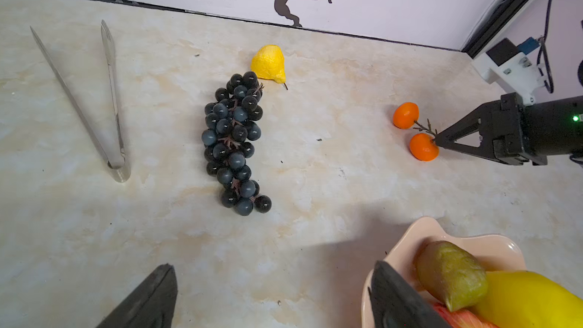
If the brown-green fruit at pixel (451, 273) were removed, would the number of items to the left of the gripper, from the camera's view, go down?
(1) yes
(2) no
(2)
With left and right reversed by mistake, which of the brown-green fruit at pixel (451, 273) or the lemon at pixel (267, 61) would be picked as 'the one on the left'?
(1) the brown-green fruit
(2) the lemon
(1)
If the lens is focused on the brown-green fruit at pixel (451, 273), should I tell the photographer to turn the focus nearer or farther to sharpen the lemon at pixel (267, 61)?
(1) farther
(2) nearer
(1)
